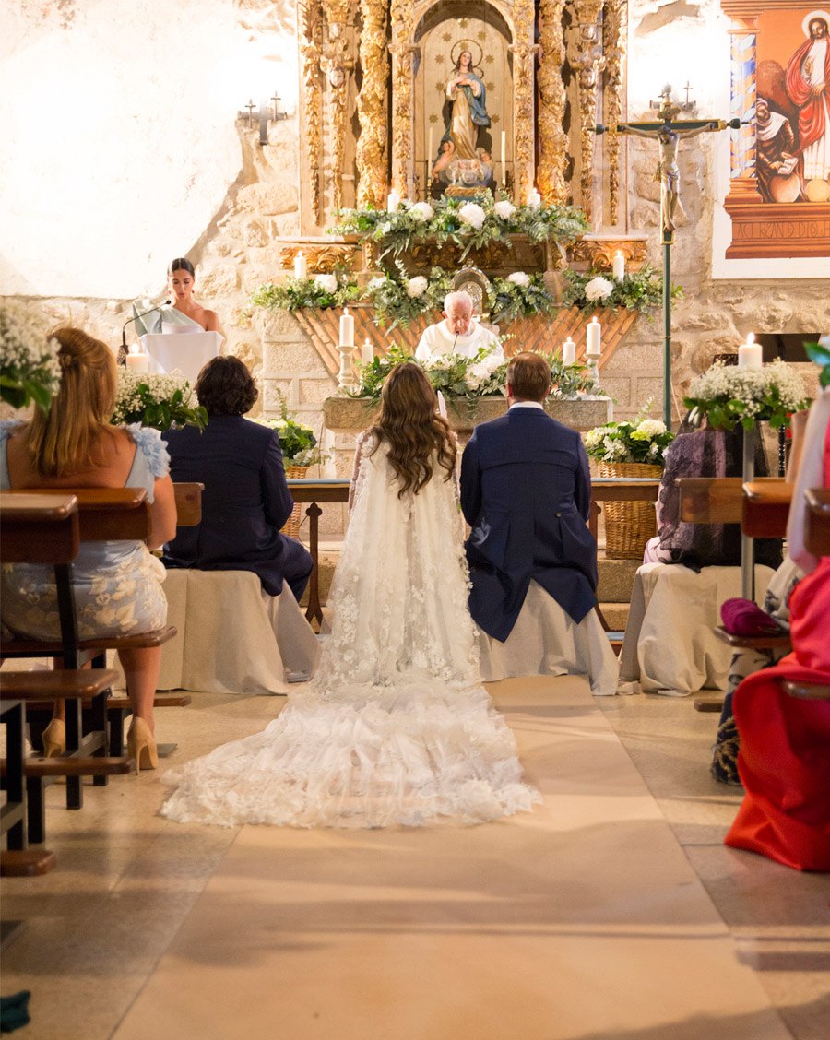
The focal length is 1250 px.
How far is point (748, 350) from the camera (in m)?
4.988
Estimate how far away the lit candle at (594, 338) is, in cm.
744.5
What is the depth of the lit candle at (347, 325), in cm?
725.8
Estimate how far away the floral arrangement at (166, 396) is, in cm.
491.0
